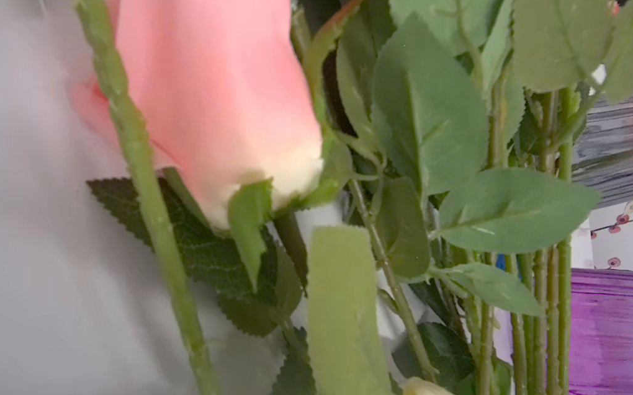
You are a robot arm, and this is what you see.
distance from camera to the spot at pixel (x=546, y=306), in centimeters?
20.5 centimeters from the camera.
distance from camera to the spot at pixel (x=565, y=0), in centimeters?
12.7 centimeters from the camera.
distance from camera to the spot at pixel (x=570, y=216), in centimeters?
13.3 centimeters from the camera.
